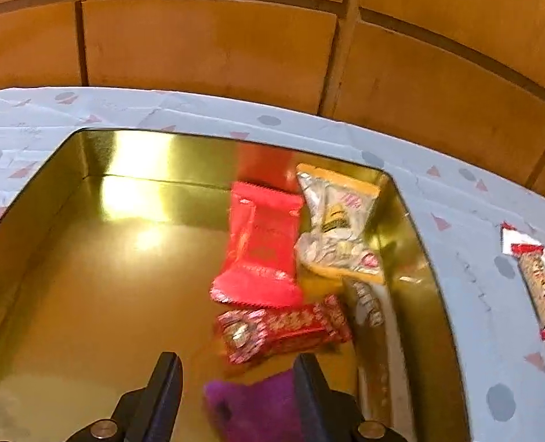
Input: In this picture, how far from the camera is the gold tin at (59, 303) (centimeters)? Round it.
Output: Depth: 20 centimeters.
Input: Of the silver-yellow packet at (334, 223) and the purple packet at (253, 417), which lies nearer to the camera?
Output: The purple packet is closer.
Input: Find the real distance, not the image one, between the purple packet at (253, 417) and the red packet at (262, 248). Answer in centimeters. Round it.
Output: Straight line: 12 centimeters.
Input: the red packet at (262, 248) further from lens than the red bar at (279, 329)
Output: Yep.
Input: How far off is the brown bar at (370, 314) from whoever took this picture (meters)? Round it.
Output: Its depth is about 0.22 meters.
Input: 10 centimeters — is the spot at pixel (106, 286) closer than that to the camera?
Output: Nope.
